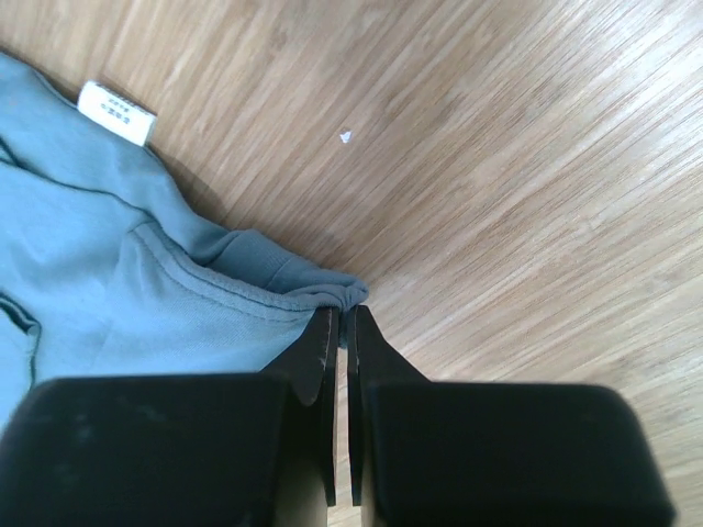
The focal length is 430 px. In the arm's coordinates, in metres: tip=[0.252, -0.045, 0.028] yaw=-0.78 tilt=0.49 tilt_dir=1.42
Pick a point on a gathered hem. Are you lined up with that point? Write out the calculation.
Gathered hem: pixel (320, 288)
Spot straight below the gripper: (356, 296)
Error right in the image ≈ -0.012 m
Error up in the image ≈ 0.005 m
Image right, in the arm's axes = (cos(yaw), sin(yaw)) = (cos(-0.78), sin(-0.78)) = (0.711, -0.703)
Image up, in the arm's axes = (-sin(yaw), cos(yaw)) = (0.703, 0.711)
Move = error right × image right + error up × image up = -0.012 × (0.711, -0.703) + 0.005 × (0.703, 0.711) = (-0.005, 0.012) m
Goal = tip + move = (0.252, -0.045) + (-0.005, 0.012) = (0.247, -0.033) m
Distance to move = √((-0.005)² + 0.012²) = 0.013 m
Lined up (within 0.02 m)? 0.013 < 0.02, so yes
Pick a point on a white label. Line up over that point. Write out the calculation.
White label: pixel (115, 110)
Spot straight below the gripper: (356, 296)
Error right in the image ≈ -0.091 m
Error up in the image ≈ 0.062 m
Image right, in the arm's axes = (cos(yaw), sin(yaw)) = (cos(-0.78), sin(-0.78)) = (0.711, -0.703)
Image up, in the arm's axes = (-sin(yaw), cos(yaw)) = (0.703, 0.711)
Move = error right × image right + error up × image up = -0.091 × (0.711, -0.703) + 0.062 × (0.703, 0.711) = (-0.021, 0.108) m
Goal = tip + move = (0.252, -0.045) + (-0.021, 0.108) = (0.231, 0.063) m
Distance to move = √((-0.021)² + 0.108²) = 0.110 m
Lined up already (within 0.02 m)? 0.110 ≥ 0.02, so no
